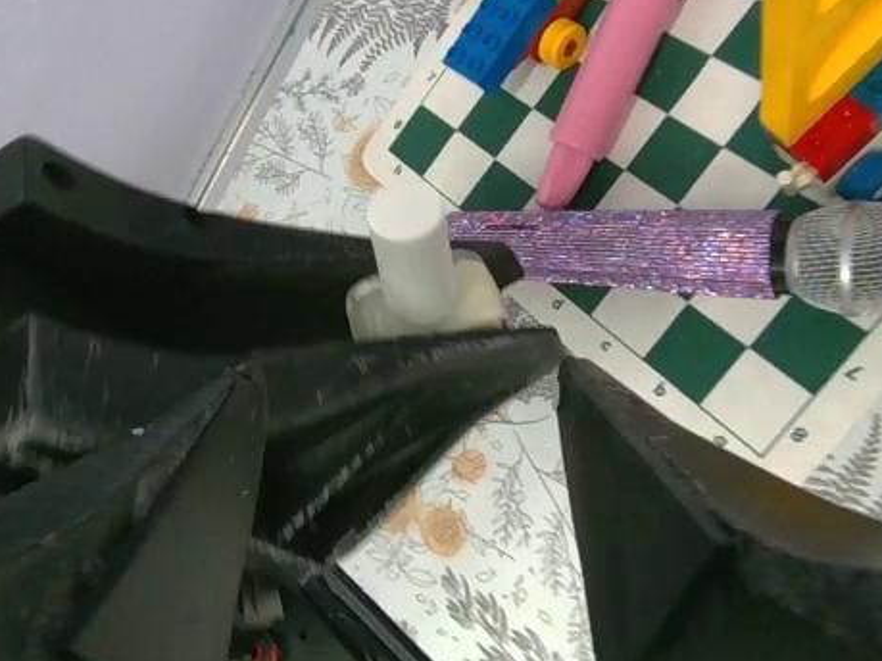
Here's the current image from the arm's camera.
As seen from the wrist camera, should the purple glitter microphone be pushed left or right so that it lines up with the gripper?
left
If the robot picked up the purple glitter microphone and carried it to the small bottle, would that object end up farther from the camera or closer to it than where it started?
closer
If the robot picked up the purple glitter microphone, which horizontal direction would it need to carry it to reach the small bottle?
left
